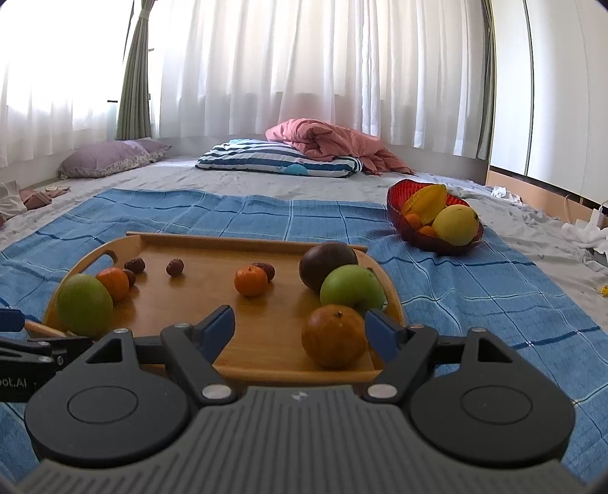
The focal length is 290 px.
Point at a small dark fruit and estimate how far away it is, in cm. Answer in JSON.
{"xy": [269, 268], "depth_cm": 33.2}
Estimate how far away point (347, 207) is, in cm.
64.9
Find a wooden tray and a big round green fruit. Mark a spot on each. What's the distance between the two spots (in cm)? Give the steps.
Wooden tray: at (265, 350), depth ≈ 23.4 cm
Big round green fruit: at (351, 285), depth ≈ 25.0 cm
Gap across the image ≈ 9.5 cm
Depth gap = 25.0 − 23.4 = 1.6 cm
Distance = √(gap across the image² + depth gap²) = √(9.5² + 1.6²) = 9.6 cm
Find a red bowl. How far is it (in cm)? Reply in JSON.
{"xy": [404, 189], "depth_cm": 59.5}
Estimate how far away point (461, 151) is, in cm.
157.2
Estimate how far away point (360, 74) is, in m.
1.474
